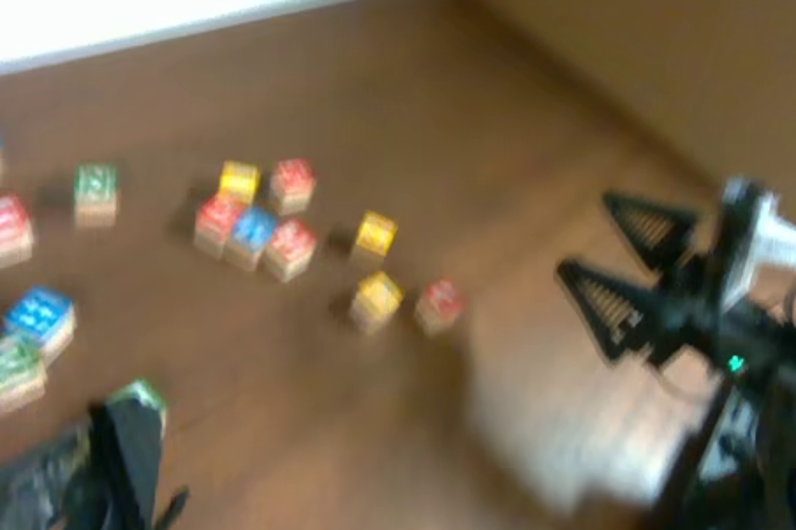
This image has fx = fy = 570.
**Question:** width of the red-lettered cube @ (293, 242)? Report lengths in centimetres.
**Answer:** approximately 4.9 centimetres

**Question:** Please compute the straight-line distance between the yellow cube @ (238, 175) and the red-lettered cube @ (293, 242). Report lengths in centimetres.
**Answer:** approximately 9.0 centimetres

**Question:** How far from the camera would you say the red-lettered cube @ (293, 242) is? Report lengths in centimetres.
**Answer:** approximately 52.2 centimetres

